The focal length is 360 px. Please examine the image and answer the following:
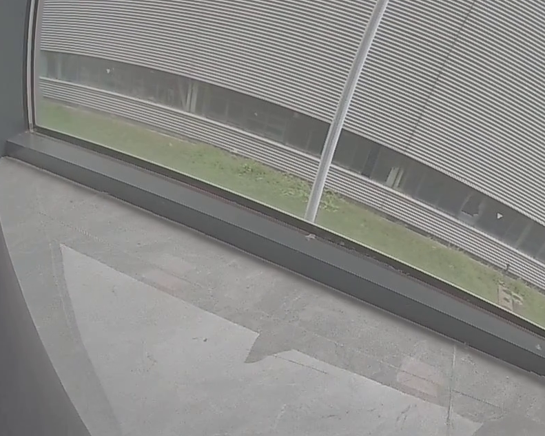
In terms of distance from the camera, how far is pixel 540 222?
50.6 centimetres

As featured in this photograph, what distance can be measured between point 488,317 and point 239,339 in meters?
0.46

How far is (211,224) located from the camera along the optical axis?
713mm

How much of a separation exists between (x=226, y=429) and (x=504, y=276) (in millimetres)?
544

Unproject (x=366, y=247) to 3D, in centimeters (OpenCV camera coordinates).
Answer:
(17.5, 5.3, 67.8)

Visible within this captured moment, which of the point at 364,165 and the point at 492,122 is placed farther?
the point at 364,165

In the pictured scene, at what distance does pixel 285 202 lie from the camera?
72.2 centimetres

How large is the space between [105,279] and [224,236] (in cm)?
22.3

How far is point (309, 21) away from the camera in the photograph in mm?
581

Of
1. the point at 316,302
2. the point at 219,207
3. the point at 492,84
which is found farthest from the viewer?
the point at 219,207

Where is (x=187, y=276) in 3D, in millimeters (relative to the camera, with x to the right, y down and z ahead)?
(-144, 92, 624)

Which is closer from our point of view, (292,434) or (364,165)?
(292,434)

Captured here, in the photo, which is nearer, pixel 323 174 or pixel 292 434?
pixel 292 434

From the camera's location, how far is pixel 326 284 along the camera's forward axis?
0.65m

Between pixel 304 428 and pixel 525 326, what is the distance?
49.5 cm

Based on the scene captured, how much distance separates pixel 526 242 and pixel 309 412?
473 mm

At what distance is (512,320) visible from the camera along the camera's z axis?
1.875ft

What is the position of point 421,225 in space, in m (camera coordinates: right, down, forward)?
(0.260, 0.005, 0.615)

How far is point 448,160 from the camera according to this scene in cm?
55.4

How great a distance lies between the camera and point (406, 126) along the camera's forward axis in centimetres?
56.9

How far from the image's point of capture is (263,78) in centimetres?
64.8

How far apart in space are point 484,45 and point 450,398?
0.56m

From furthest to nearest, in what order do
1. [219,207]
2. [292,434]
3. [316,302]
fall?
[219,207] → [316,302] → [292,434]
